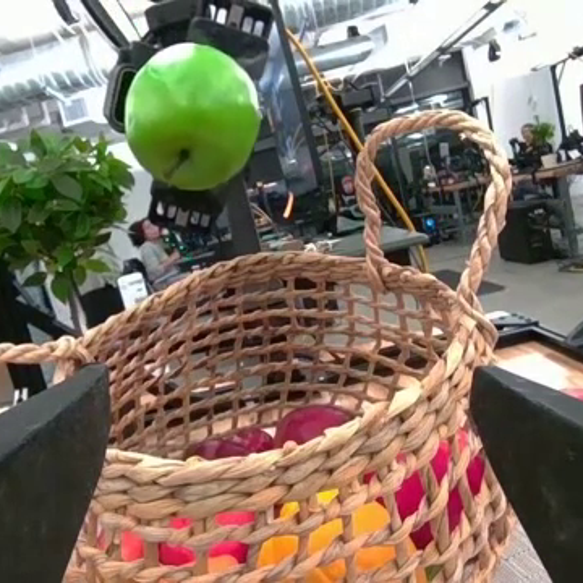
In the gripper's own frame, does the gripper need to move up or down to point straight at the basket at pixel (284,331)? down
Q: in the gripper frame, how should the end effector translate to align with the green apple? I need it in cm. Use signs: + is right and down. [-4.8, -5.4]
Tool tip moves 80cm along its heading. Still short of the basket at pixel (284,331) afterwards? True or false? False.
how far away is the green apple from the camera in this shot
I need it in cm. 31.7
